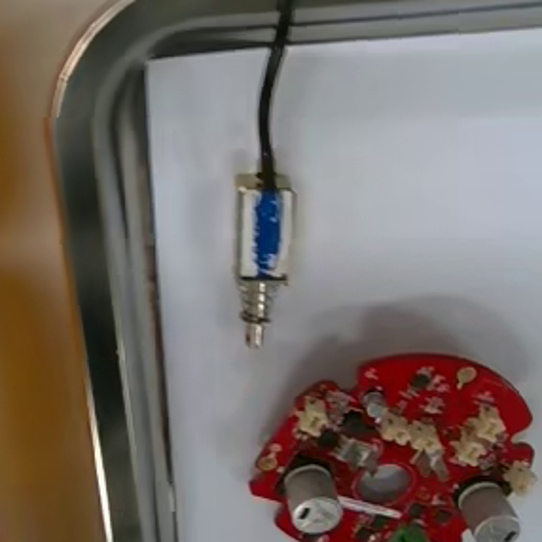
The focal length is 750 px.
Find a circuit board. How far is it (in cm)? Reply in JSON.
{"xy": [414, 438], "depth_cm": 23.5}
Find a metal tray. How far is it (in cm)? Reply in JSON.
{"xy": [99, 131], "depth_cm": 18.0}
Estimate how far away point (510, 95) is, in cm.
22.1
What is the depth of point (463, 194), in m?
0.229
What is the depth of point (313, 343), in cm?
23.8
